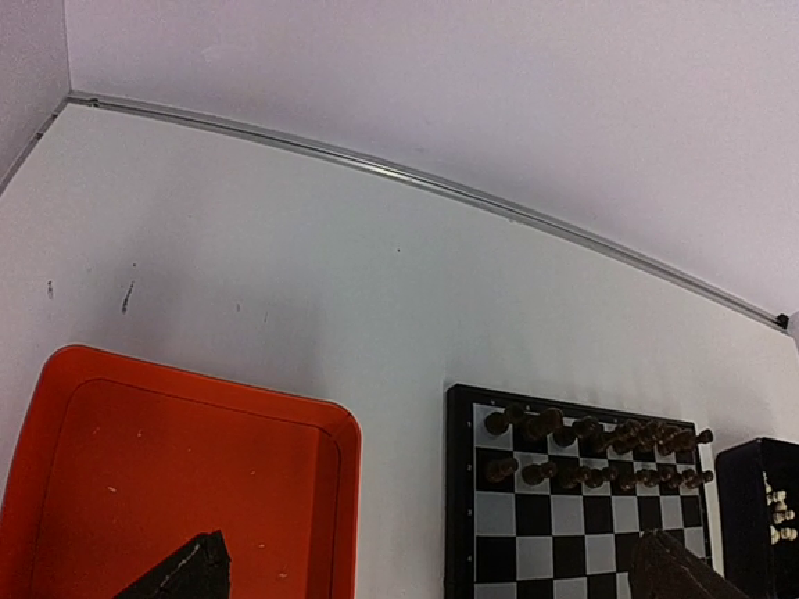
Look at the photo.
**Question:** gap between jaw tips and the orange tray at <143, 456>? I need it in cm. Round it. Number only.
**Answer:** 23

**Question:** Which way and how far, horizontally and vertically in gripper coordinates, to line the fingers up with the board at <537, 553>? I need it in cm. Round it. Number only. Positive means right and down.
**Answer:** 8, 19

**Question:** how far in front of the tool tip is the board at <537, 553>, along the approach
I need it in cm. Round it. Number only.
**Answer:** 14

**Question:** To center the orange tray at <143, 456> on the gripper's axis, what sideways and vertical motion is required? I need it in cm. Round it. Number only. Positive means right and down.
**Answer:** -17, 9

